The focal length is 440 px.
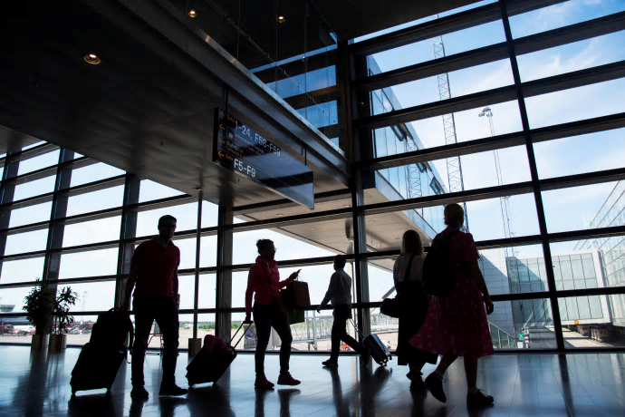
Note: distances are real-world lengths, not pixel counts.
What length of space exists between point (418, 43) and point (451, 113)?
1.72 m

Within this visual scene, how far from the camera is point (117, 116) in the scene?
560cm

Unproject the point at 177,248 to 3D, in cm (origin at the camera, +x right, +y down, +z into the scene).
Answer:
(-116, 35, 378)

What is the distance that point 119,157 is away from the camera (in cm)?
694

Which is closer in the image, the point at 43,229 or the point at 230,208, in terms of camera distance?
the point at 230,208

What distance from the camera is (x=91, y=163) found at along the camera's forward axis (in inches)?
472

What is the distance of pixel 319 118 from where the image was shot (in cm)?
771

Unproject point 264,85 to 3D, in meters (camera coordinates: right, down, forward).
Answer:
(-0.64, -1.61, 5.79)

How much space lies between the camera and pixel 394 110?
8.66 m

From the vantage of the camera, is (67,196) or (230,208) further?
(67,196)

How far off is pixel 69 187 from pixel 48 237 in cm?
147

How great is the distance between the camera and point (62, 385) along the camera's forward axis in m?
4.24

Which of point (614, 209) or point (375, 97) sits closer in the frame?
point (614, 209)

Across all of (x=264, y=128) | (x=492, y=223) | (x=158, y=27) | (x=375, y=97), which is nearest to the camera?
(x=158, y=27)

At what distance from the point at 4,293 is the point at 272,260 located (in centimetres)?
1206

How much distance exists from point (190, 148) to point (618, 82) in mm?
6920

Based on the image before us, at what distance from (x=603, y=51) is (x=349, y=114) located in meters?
4.41

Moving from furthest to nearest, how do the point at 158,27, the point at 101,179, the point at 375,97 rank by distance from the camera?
the point at 101,179 → the point at 375,97 → the point at 158,27

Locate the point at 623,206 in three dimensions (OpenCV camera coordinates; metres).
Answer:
(4.64, -0.03, 6.57)

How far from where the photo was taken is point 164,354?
3551mm

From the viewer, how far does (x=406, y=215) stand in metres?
8.19

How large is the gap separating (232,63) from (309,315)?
16.6 ft

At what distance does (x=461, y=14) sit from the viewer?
8.34 meters
